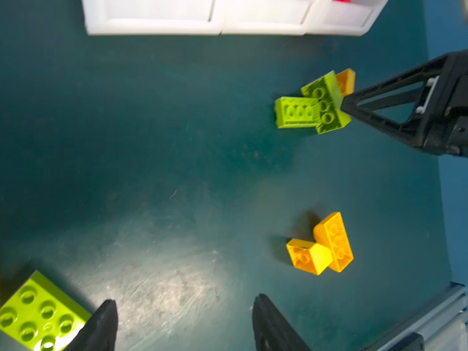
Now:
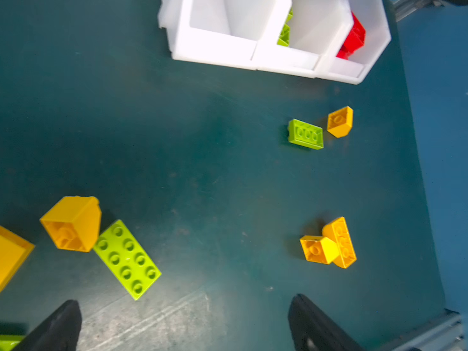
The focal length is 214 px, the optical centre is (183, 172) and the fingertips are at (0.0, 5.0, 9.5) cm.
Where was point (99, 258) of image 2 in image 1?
[7, 335]
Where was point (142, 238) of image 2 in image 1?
[75, 285]
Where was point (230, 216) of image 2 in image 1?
[195, 234]
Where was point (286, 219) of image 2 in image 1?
[271, 221]
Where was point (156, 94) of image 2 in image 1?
[76, 88]
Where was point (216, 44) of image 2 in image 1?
[152, 2]
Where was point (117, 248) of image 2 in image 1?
[32, 315]
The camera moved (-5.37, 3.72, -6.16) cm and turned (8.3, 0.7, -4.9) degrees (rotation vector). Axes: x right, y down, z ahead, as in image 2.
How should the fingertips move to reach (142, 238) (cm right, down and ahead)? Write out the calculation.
Same point in image 1: (75, 285)
Lens distortion: small
With the camera's turn undone = (75, 285) rotated by (-8.3, -0.7, 4.9) degrees = (50, 318)
Disparity in x = 50 - 142 = -92 px
Pixels from centre = 50 - 183 = -133 px
Depth = (focal length * move right - pixels from centre * move ahead) / disparity = (214 * (-5.37) - (-133) * (-6.16)) / (-92) = (-1149.18 - 819.28) / (-92) = -1968.46 / (-92) = 21.4 cm
Right of the camera ≈ -4.1 cm
Down from the camera ≈ 6.1 cm
From the fingertips = (right, down, depth) - fingertips = (-4.1, 6.1, 21.4) - (0.0, 5.0, 9.5) = (-4.1, 1.1, 11.9) cm
Is that point where the fingertips would close? no
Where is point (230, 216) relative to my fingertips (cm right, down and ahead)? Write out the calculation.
Same point in image 1: (195, 234)
Lens distortion: small
With the camera's turn undone = (195, 234) rotated by (-8.3, -0.7, 4.9) degrees = (186, 270)
Disparity in y = 270 - 216 = 54 px
Pixels from centre = 270 - 172 = 98 px
Depth = (focal length * move down - pixels from centre * move ahead) / disparity = (214 * 3.72 - 98 * (-6.16)) / 54 = (796.08 - (-603.68)) / 54 = 1399.76 / 54 = 25.9 cm
Right of the camera ≈ 5.6 cm
Down from the camera ≈ 4.9 cm
From the fingertips = (right, down, depth) - fingertips = (5.6, 4.9, 25.9) - (0.0, 5.0, 9.5) = (5.6, -0.1, 16.4) cm
Is that point where the fingertips would close? no
